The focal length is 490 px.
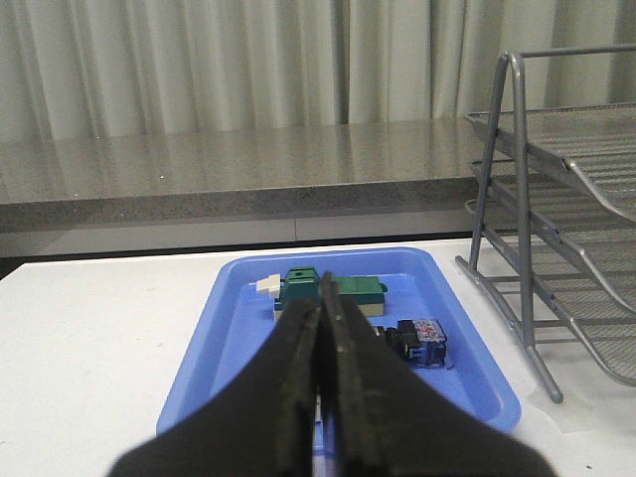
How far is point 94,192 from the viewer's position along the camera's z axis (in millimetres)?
744

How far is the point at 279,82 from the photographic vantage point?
115.7 centimetres

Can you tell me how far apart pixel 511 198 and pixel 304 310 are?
40.5 cm

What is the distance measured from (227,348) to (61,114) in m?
0.972

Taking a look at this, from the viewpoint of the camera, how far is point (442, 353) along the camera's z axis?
434 mm

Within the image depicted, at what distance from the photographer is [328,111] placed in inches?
46.90

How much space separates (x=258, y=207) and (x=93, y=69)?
28.58 inches

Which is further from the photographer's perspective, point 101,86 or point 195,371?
point 101,86

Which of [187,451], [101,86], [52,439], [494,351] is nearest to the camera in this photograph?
[187,451]

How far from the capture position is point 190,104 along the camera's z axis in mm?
1250

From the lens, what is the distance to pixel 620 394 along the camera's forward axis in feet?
1.311

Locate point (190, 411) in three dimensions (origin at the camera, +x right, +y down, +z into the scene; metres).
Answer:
(-0.099, 0.150, 0.378)

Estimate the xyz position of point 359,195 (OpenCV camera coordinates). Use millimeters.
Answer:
(59, -31, 709)

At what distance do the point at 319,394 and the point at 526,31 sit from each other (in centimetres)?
119.4

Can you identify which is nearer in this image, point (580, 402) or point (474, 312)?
point (580, 402)

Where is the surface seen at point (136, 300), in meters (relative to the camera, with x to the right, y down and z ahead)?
(-0.226, 0.104, 0.607)

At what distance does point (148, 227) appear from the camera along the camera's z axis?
729mm

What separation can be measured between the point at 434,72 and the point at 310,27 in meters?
0.314

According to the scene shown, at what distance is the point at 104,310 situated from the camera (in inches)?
23.23

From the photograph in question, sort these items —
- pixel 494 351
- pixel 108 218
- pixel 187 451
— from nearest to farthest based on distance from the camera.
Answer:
pixel 187 451 → pixel 494 351 → pixel 108 218

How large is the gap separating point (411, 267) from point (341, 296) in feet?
1.666

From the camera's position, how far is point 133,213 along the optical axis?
719mm
